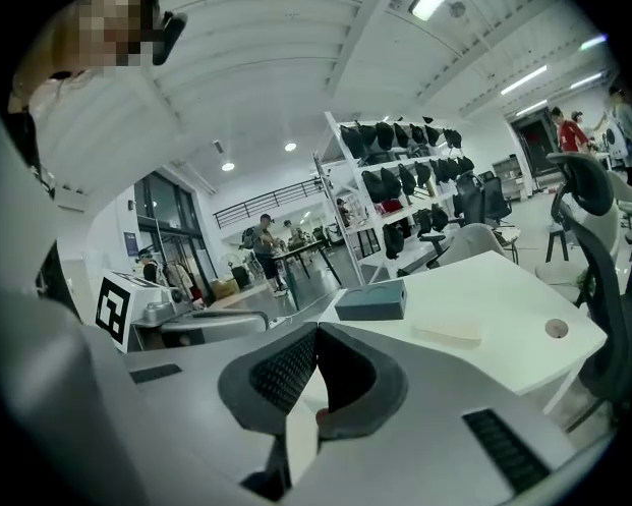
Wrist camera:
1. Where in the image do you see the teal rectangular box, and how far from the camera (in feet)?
(371, 301), 1.6 ft
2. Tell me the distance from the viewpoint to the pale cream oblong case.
1.0 ft
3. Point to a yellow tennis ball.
I don't see any yellow tennis ball in this image.
